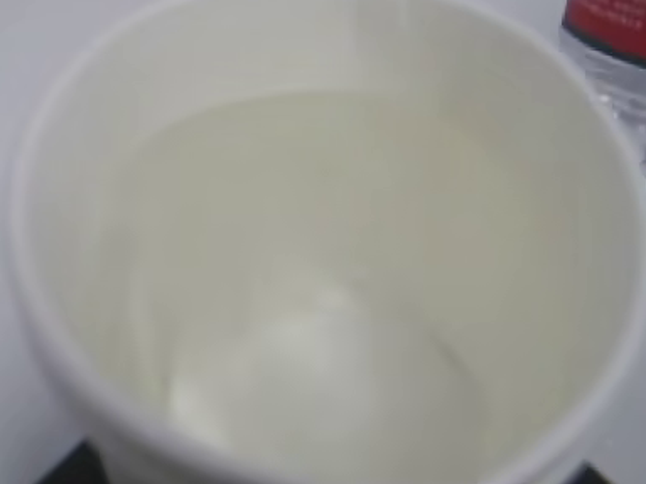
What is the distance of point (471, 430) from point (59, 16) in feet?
0.84

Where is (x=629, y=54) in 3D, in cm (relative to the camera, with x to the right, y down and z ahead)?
(8.0, -4.9, 21.6)

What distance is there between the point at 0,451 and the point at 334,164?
10.0 centimetres

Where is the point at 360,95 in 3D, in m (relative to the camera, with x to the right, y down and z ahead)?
(0.005, -0.020, 0.113)

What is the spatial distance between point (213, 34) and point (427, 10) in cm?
2.7

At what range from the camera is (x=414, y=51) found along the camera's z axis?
10.8cm

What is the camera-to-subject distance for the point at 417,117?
0.11 m

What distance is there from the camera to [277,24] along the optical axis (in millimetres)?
103

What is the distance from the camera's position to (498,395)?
0.404 feet

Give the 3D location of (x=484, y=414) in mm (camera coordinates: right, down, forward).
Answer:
(24, 26, 127)

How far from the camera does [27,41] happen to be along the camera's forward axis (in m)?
0.30

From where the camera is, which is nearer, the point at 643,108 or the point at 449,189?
the point at 449,189

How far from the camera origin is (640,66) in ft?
0.70

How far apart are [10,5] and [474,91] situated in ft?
0.88

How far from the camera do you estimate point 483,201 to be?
0.377 ft

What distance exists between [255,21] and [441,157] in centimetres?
3.3

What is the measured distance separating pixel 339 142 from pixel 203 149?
2.0 cm

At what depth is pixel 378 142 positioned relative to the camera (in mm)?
117

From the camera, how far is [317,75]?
11.0cm
